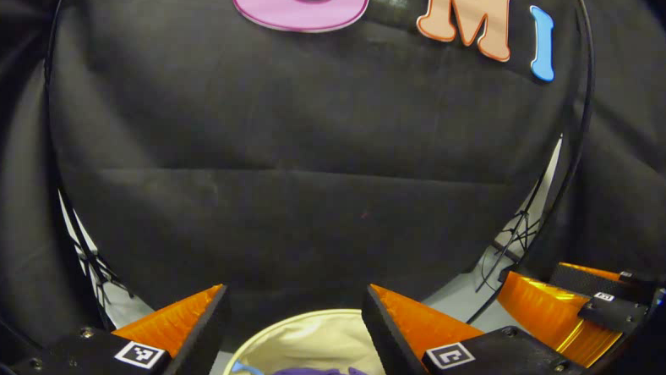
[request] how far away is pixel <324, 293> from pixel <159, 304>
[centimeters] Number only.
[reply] 50.0
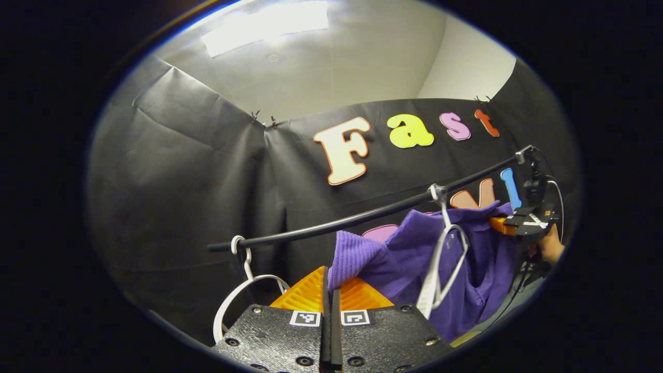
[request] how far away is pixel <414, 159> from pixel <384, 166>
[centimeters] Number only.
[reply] 14.7
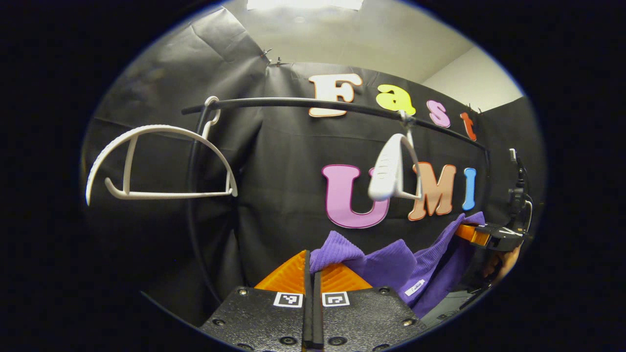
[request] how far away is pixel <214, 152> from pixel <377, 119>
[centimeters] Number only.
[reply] 66.1
